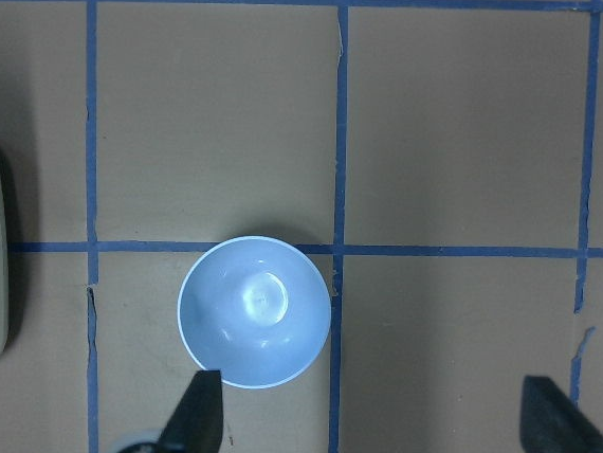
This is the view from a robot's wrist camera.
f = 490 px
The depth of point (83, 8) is 47.0 cm.
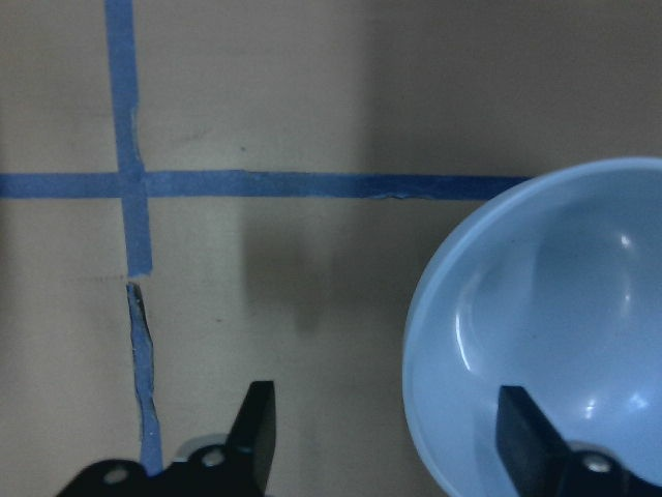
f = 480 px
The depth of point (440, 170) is 19.3 cm.
